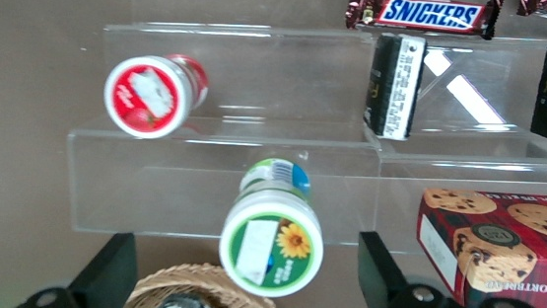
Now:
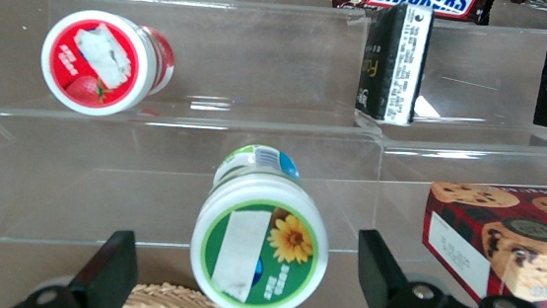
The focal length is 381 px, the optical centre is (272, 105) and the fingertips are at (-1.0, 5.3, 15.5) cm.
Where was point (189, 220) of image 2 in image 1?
[222, 217]
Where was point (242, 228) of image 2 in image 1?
[256, 232]
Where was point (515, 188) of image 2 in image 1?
[499, 194]
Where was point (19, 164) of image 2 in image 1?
[89, 172]
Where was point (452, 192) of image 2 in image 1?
[439, 199]
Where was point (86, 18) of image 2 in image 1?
[137, 63]
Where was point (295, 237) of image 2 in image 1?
[296, 239]
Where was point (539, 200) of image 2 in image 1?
[515, 207]
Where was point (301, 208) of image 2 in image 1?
[300, 218]
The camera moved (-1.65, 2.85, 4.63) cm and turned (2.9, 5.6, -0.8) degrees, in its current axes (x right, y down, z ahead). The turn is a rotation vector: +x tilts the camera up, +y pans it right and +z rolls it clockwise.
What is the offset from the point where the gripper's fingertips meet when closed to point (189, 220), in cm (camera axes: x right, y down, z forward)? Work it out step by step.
In image 1: (222, 217)
Lens distortion: small
Corrected for the turn = (222, 217) rotated by (-2.9, -5.6, 0.8) degrees = (181, 240)
Disparity in y = 240 - 220 = 20 px
Pixels from centre = 240 - 105 = 135 px
Depth = (focal length * move down - pixels from centre * move ahead) / disparity = (381 * 2.85 - 135 * 4.63) / 20 = (1085.85 - 625.05) / 20 = 460.8 / 20 = 23.0 cm
Right of the camera = (x - centre x) * depth / focal length = (189 - 272) * 23.0 / 381 = -5.0 cm
Down from the camera = (y - centre y) * depth / focal length = (220 - 105) * 23.0 / 381 = 6.9 cm
From the fingertips = (right, down, depth) - fingertips = (-5.0, 6.9, 23.0) - (-1.0, 5.3, 15.5) = (-4.0, 1.6, 7.5) cm
Between the fingers? no
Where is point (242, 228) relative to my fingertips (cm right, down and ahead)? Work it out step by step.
In image 1: (256, 232)
Lens distortion: small
Corrected for the turn = (256, 232) rotated by (-2.9, -5.6, 0.8) degrees = (216, 255)
Disparity in y = 255 - 228 = 27 px
Pixels from centre = 255 - 105 = 150 px
Depth = (focal length * move down - pixels from centre * move ahead) / disparity = (381 * 2.85 - 150 * 4.63) / 27 = (1085.85 - 694.5) / 27 = 391.35 / 27 = 14.5 cm
Right of the camera = (x - centre x) * depth / focal length = (242 - 272) * 14.5 / 381 = -1.1 cm
Down from the camera = (y - centre y) * depth / focal length = (228 - 105) * 14.5 / 381 = 4.7 cm
From the fingertips = (right, down, depth) - fingertips = (-1.1, 4.7, 14.5) - (-1.0, 5.3, 15.5) = (-0.1, -0.6, -1.0) cm
Between the fingers? yes
